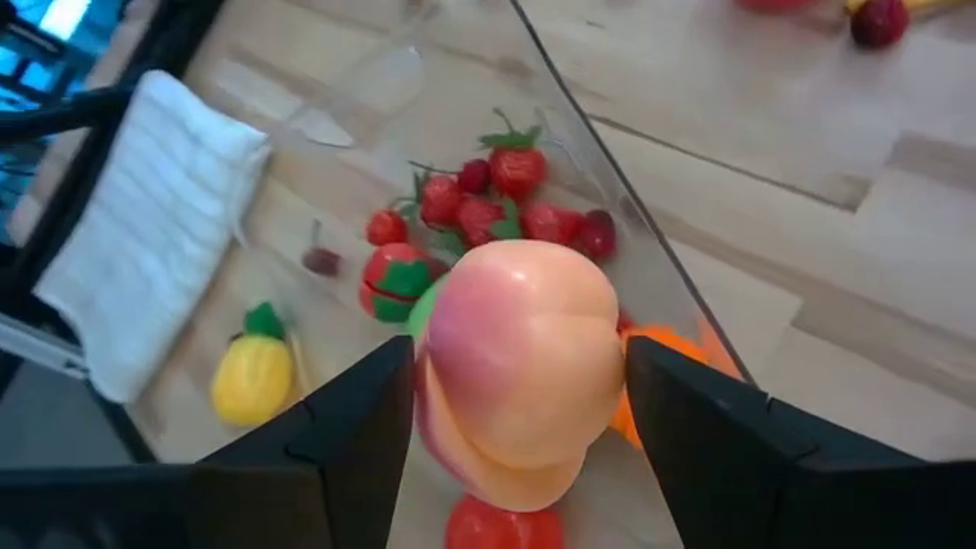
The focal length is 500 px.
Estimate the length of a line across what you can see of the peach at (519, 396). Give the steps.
True span ≈ 6.3 cm
Opposite edges: (517, 240), (522, 511)
Span in the image = sqrt((522 - 517)^2 + (511 - 240)^2) = 271 px
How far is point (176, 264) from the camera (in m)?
0.40
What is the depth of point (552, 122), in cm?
29.9
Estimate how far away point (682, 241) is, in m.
0.25
